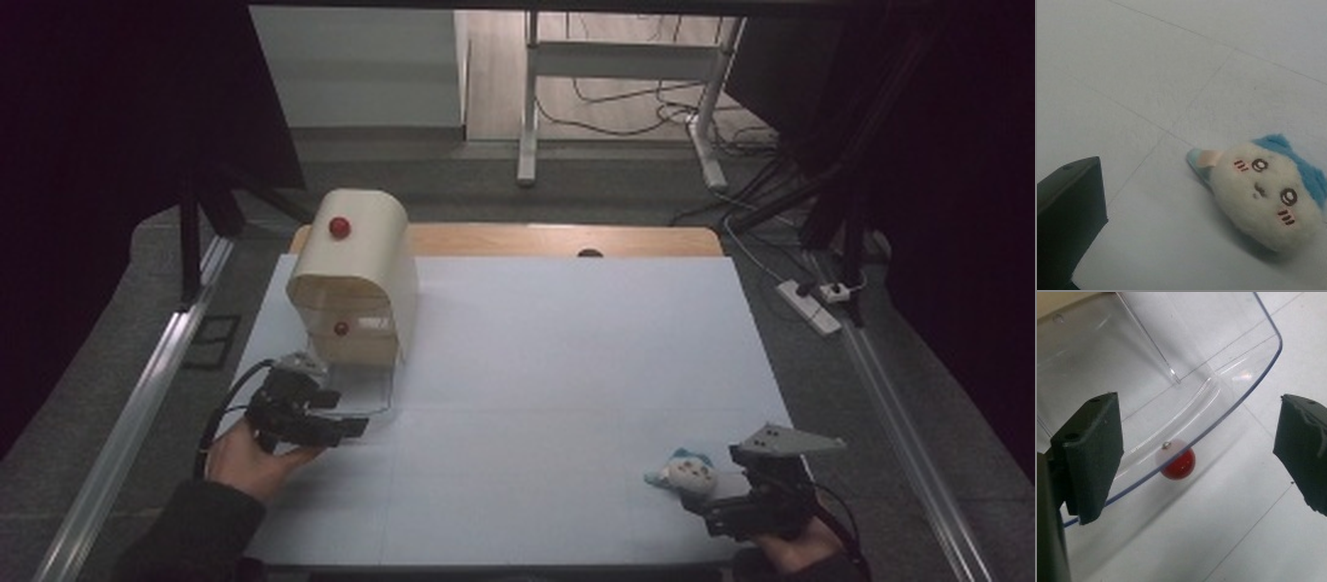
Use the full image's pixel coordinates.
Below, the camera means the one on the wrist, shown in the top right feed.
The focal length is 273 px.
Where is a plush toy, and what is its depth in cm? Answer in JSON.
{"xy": [1266, 191], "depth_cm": 13.4}
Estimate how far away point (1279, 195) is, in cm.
13.3
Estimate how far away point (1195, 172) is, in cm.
18.2
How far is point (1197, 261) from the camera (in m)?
0.156
